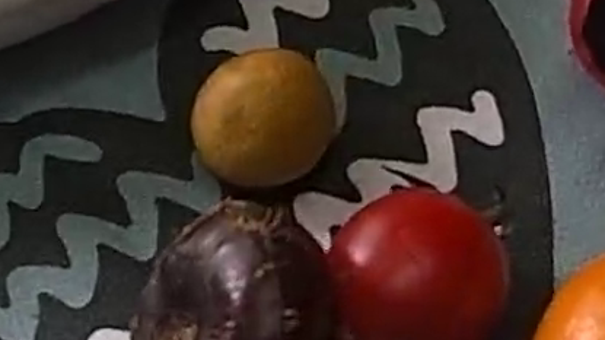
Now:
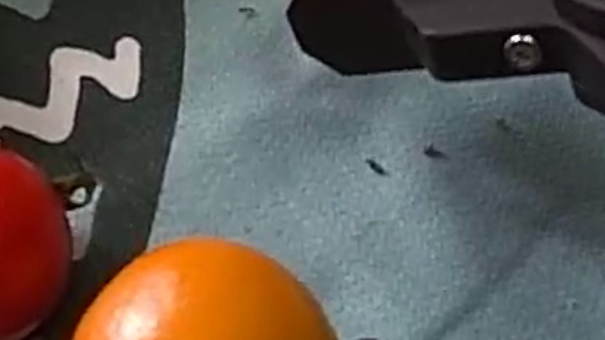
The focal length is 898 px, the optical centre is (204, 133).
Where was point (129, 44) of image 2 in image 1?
[483, 96]
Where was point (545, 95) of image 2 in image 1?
out of view
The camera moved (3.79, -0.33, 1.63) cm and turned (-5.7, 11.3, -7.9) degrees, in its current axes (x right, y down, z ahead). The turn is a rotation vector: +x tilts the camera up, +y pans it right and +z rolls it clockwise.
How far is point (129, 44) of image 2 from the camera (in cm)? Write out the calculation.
Same point in image 1: (483, 96)
Lens distortion: too large to triangulate
Depth by eye ≈ 17.1 cm
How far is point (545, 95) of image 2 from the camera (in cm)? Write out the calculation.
Same point in image 1: out of view, so can't triangulate
Depth by eye ≈ 16.7 cm
